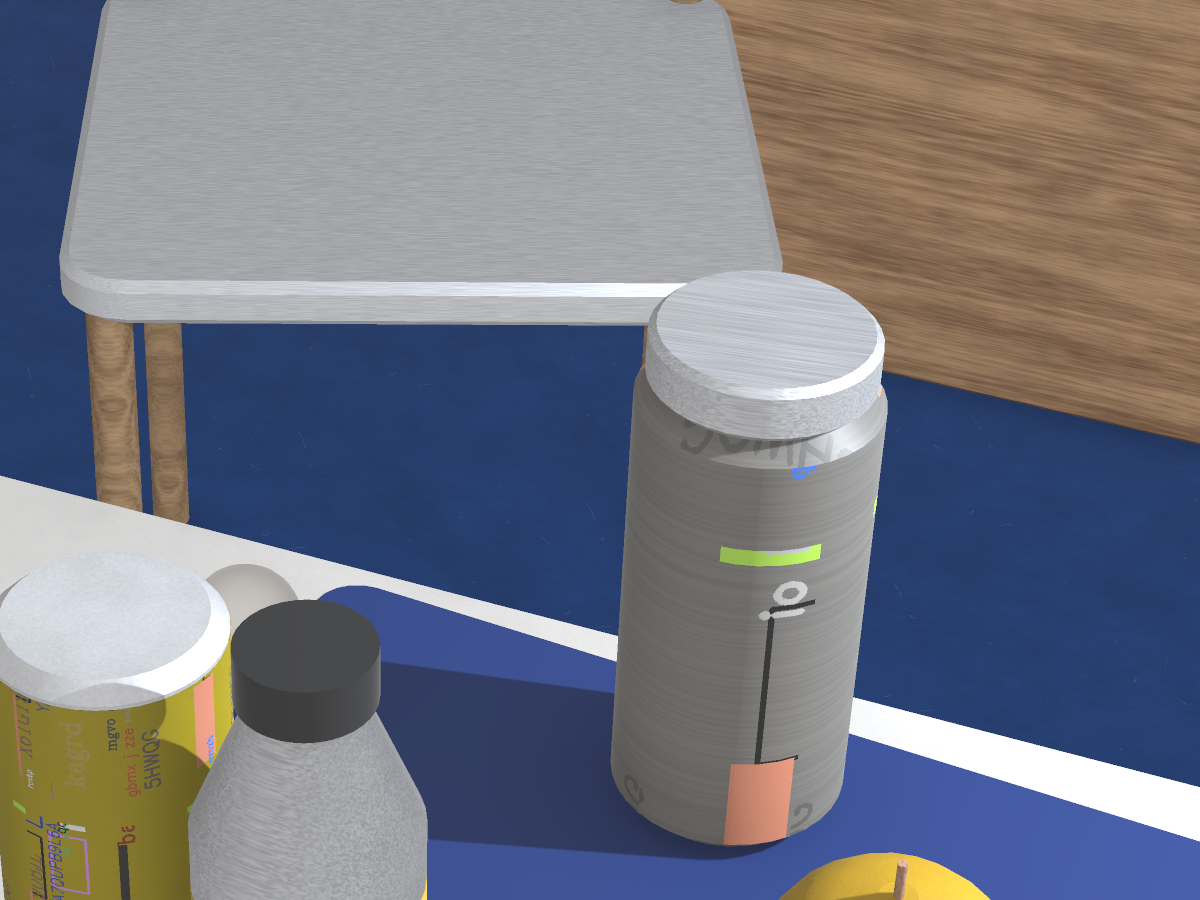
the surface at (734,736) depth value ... 2.5 ft
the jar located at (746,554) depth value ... 2.3 ft
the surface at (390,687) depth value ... 2.7 ft
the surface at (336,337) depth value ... 8.4 ft
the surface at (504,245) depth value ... 5.9 ft
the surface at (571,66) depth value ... 6.6 ft
